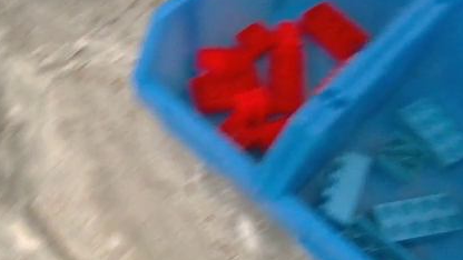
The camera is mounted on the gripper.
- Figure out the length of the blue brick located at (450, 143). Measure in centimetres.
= 6.5
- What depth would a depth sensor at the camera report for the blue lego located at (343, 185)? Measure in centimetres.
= 35.0
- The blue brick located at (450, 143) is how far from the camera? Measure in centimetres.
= 37.5
